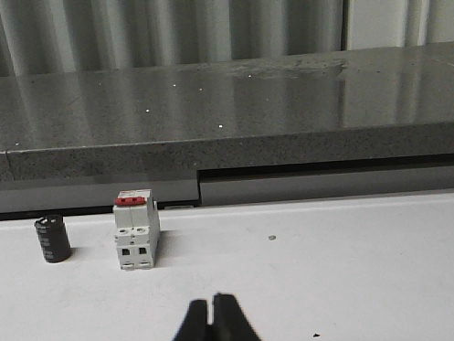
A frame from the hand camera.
The camera's distance to the black cylinder at <50, 228> comes out to 483 mm.
